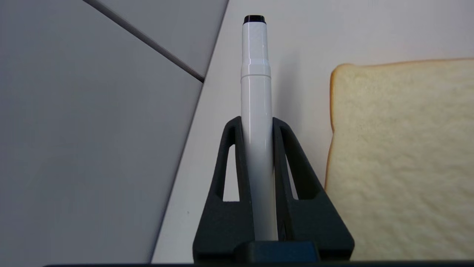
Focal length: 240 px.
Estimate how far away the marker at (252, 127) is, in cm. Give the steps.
Real size ≈ 1.5 cm
Edge pixels: (242, 128), (271, 127)
Size in the image = √((271 − 242)² + (128 − 127)²) = 29 px
Distance = focal length × real size / size in the image = 240 × 1.5 / 29 = 12.4 cm
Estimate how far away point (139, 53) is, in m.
0.172
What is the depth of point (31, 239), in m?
0.138
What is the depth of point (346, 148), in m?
0.128
